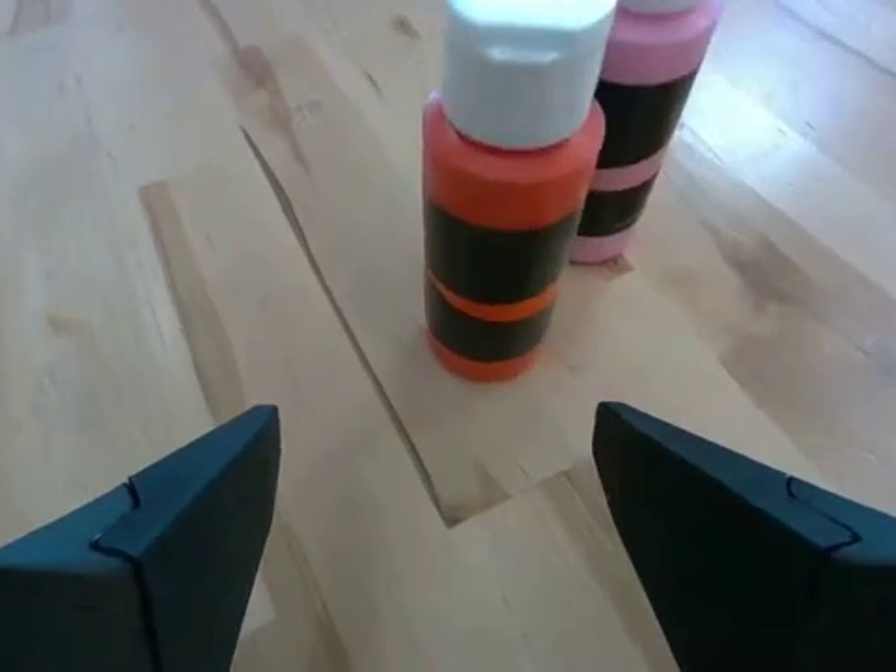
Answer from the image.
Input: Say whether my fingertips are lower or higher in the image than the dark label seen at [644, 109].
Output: Lower
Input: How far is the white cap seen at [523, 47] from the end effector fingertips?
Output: 64mm
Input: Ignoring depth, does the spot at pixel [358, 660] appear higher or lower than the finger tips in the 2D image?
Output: Lower
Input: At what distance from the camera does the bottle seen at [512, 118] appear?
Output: 98mm
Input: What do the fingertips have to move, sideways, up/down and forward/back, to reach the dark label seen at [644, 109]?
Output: Right: 47mm, then up: 55mm, then forward: 51mm
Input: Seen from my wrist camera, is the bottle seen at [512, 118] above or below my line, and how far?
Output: Up: 53mm
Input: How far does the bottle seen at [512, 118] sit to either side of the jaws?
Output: Right: 9mm
